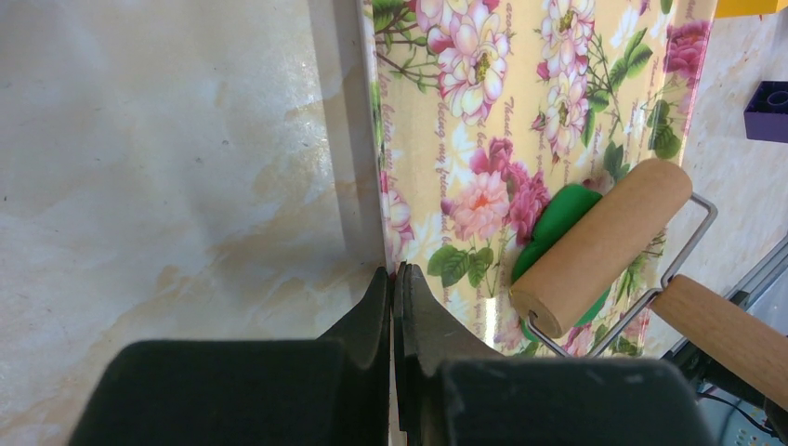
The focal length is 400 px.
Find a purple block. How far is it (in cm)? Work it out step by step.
Position in the image: (767, 107)
Endpoints: (766, 81), (766, 140)
Size in pixels = 140 - 81 = 59 px
Real size ≈ 4.8 cm
Distance from the camera = focal length * real size / size in pixels = 400 * 4.8 / 59 = 32.5 cm
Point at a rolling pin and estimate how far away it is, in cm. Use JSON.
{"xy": [562, 283], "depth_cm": 17.0}
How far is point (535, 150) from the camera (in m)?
0.178
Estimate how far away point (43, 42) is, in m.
0.083
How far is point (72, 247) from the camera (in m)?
0.096
